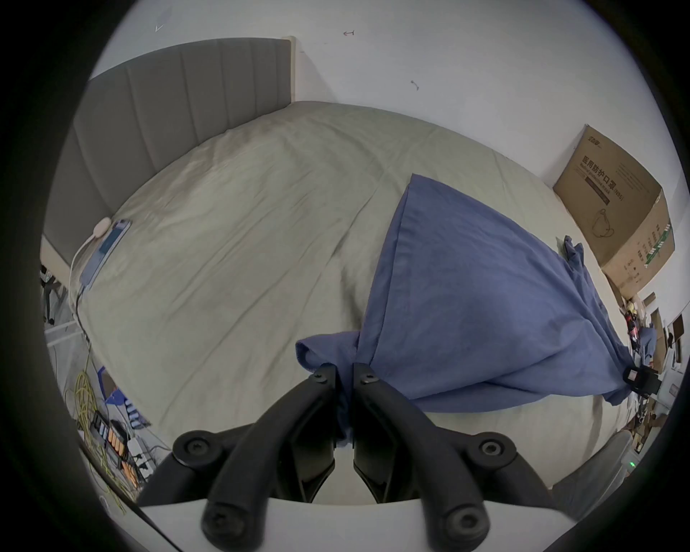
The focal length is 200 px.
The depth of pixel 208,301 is 17.5 centimeters.
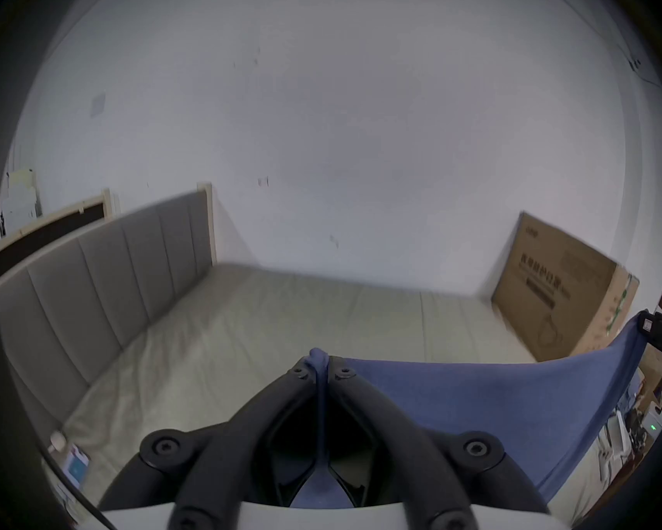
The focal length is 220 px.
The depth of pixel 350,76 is 65.2 centimeters.
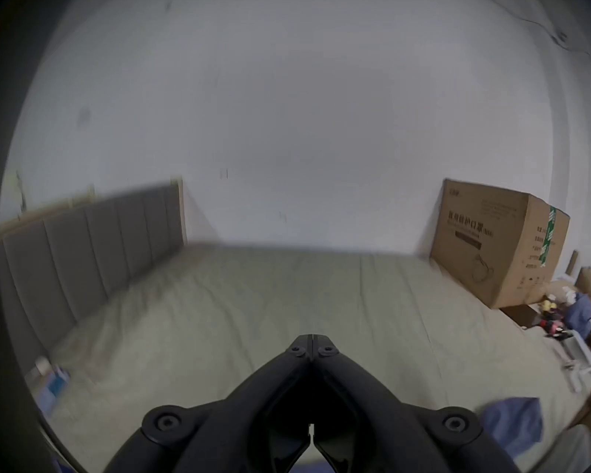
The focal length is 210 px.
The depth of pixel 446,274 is 87.6 centimeters.
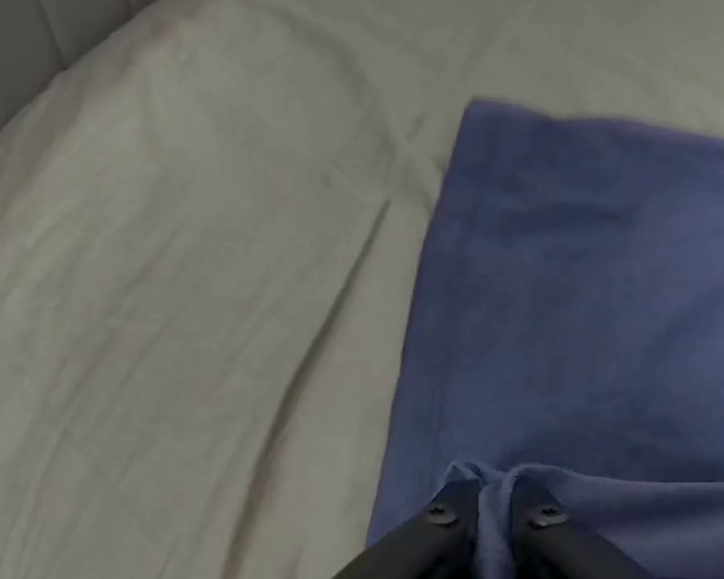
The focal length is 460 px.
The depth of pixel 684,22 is 31.6 centimeters.
